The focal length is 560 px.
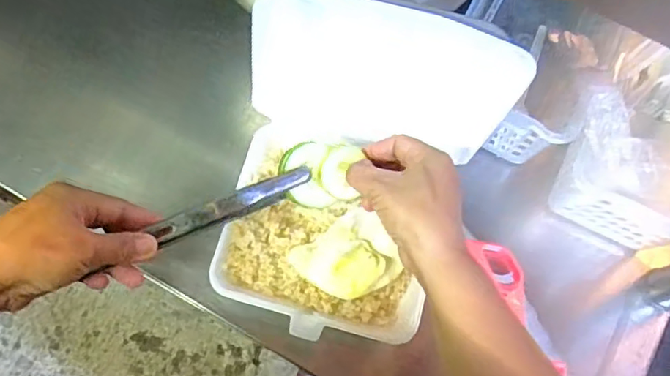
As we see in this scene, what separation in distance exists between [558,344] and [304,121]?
0.379m

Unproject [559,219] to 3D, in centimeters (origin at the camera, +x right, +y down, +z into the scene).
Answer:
(22.3, 3.3, 56.5)

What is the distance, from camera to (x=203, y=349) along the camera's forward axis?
46.86 inches

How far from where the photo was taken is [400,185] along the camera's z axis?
40.6 cm

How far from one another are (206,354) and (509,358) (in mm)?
975

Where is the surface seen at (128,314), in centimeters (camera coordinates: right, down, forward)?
(-45.5, 27.9, 120.5)

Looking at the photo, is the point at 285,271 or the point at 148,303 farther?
the point at 148,303

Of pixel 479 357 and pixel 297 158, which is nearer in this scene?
pixel 479 357

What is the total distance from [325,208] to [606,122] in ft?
0.781

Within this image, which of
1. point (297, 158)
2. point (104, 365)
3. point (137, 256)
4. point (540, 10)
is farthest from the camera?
point (104, 365)

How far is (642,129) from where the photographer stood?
0.559 meters

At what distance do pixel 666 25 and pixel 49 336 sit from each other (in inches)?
48.31

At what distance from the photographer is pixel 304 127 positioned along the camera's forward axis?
0.514 meters

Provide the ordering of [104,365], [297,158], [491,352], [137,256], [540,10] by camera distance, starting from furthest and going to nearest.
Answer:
[104,365] > [540,10] > [297,158] > [137,256] > [491,352]

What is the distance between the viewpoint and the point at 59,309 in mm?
1188

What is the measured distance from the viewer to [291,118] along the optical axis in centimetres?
51.1

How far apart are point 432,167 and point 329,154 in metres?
0.087

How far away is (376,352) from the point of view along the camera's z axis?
1.580 feet

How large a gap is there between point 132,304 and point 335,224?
878mm

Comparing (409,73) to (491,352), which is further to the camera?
(409,73)

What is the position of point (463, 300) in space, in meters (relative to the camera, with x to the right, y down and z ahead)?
(0.083, 0.073, 0.361)

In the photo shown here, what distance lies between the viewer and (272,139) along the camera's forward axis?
514 millimetres

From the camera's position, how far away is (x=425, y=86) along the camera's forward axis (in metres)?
0.458
